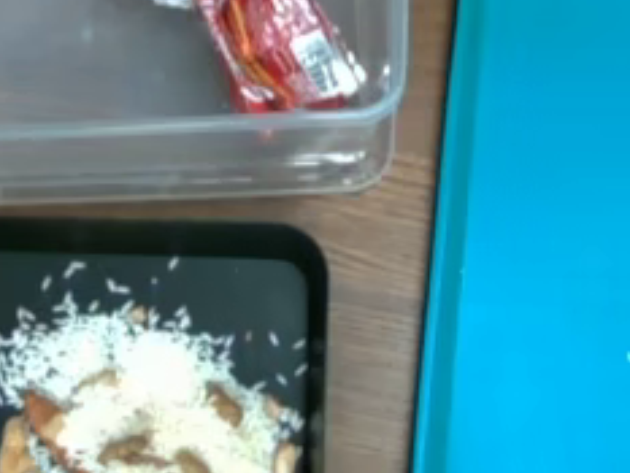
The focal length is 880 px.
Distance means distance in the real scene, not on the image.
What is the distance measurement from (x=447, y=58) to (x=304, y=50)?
0.301 feet

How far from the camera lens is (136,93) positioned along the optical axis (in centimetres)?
45.6

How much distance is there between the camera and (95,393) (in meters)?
0.42

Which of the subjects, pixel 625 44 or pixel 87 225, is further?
pixel 625 44

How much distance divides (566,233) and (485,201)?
43 mm

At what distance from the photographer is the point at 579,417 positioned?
0.42 meters

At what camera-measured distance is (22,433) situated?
418mm

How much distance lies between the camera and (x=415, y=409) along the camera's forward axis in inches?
16.61

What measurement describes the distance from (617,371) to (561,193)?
91 millimetres

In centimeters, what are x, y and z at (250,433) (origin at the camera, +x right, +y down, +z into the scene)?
(-3.1, 9.3, 41.6)

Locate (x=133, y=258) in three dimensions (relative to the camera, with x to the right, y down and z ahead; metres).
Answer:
(-0.090, 0.010, 0.435)

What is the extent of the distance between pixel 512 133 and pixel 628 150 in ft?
0.19

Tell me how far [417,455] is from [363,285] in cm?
8.5

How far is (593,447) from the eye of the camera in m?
0.42

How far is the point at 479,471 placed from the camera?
415 millimetres

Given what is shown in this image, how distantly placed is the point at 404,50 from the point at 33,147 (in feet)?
0.53

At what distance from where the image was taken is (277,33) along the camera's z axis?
1.336 ft

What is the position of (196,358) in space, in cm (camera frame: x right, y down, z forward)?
(-5.8, 5.8, 42.5)

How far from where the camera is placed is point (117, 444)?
1.358ft
